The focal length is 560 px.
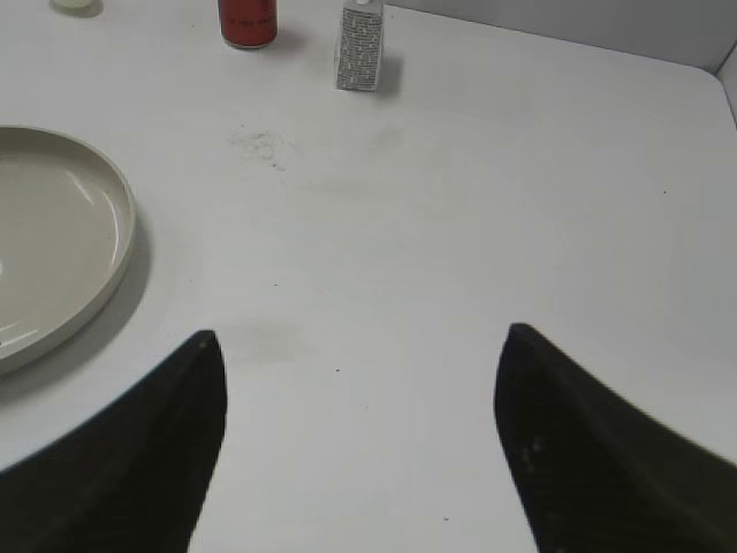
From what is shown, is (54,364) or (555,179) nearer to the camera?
(54,364)

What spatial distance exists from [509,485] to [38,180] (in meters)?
0.393

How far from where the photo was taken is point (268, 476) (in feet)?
1.052

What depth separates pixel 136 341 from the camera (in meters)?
0.372

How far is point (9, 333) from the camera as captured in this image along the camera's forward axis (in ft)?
1.160

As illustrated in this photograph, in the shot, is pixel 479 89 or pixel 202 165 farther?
pixel 479 89

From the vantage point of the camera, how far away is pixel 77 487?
66 mm

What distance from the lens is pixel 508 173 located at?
48.3cm

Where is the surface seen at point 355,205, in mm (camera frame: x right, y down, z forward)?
(-13, -41, 457)

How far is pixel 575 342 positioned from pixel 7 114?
51.9 cm

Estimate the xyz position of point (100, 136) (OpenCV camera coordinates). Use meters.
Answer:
(-0.239, -0.105, 0.504)

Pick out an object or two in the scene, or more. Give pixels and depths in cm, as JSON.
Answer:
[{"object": "milk", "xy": [359, 48], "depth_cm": 51.9}]

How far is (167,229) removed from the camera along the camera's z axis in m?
0.436

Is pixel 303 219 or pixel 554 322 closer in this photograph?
pixel 554 322

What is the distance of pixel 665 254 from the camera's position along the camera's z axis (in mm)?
427

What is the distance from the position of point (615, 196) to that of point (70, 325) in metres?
0.409

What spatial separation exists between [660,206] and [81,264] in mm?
440

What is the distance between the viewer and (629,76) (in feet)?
1.887
